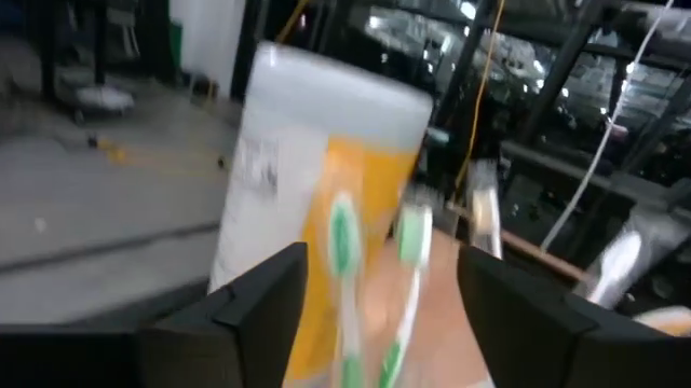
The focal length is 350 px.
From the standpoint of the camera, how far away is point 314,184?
0.577ft

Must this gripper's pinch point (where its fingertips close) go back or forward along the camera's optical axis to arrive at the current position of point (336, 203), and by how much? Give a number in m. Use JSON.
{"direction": "forward", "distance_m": 0.071}

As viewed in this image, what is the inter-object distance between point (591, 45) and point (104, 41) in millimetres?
3488

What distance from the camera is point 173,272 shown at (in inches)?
62.31

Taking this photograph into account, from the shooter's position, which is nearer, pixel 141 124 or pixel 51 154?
pixel 51 154

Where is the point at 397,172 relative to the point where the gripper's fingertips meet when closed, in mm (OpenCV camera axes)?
(17, -33, 83)

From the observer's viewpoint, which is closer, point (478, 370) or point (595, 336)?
point (595, 336)

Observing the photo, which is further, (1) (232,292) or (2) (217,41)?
(2) (217,41)

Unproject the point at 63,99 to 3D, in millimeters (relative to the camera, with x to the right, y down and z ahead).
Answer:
(-2265, -778, 2738)

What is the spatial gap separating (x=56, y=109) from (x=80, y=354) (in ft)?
12.44

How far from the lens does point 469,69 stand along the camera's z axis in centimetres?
313.4

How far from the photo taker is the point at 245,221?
0.20m

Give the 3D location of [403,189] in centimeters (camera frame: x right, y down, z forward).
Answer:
(3.3, -0.5, 21.1)

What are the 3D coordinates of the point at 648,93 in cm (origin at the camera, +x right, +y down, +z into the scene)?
(222.2, -77.6, 256.5)

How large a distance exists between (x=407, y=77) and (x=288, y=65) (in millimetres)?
3725

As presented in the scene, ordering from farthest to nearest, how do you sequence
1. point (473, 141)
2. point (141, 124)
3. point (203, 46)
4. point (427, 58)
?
point (203, 46), point (427, 58), point (141, 124), point (473, 141)

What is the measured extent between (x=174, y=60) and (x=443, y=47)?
357.1 centimetres

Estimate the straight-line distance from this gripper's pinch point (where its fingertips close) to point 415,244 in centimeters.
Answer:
7.0

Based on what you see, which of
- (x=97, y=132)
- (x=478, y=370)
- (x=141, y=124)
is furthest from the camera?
(x=141, y=124)

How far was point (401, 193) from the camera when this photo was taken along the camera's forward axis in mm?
209

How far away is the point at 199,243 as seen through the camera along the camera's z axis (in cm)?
183.9

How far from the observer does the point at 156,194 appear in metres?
2.15

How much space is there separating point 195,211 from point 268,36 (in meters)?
3.31

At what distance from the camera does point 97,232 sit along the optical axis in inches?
65.87

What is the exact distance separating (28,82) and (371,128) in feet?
12.86

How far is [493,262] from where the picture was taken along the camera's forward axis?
0.298 feet

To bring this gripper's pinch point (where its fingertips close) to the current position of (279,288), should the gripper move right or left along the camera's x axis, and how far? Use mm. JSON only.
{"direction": "left", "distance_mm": 26}
